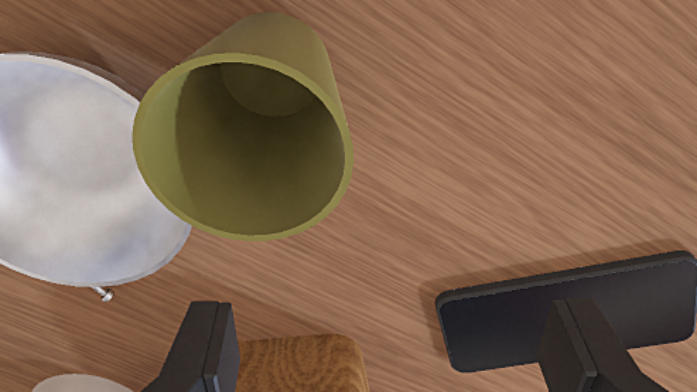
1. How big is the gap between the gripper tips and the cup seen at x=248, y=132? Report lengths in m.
about 0.155 metres
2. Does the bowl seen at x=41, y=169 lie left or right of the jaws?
left
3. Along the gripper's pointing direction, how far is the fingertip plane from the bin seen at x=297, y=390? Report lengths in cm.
about 11.6 centimetres
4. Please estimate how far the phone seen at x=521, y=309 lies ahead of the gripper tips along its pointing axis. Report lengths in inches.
about 5.7 inches
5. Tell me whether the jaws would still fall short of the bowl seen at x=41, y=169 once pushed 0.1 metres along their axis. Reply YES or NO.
YES
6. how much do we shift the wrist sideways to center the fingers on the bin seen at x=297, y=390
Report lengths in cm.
3.3 centimetres left
